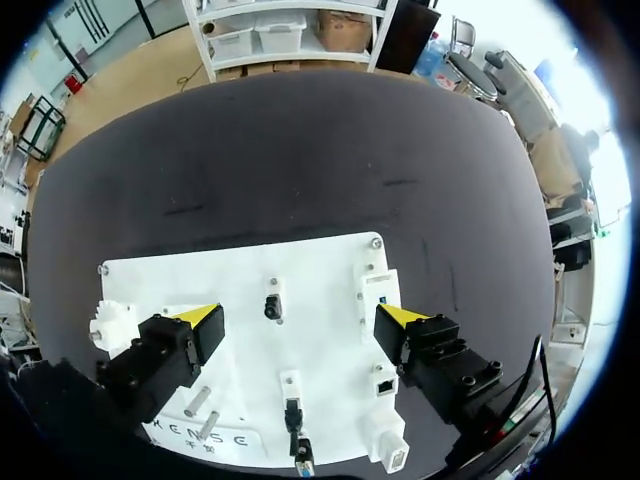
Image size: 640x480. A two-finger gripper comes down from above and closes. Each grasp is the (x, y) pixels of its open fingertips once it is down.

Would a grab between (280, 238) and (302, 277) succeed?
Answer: No

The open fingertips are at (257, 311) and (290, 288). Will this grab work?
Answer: Yes

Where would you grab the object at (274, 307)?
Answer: [[256, 304], [295, 301]]

